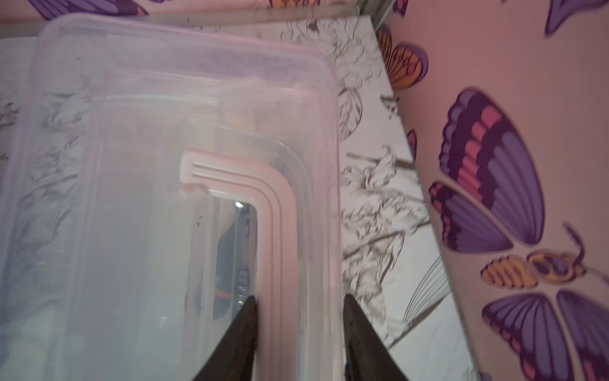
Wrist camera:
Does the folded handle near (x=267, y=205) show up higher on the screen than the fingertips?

yes

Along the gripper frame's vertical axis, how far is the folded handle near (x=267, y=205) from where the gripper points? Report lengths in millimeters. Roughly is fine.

up: 34 mm

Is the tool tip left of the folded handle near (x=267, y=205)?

no

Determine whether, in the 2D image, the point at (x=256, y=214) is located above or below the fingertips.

above

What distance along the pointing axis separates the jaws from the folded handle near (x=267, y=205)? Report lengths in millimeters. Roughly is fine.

about 27 mm

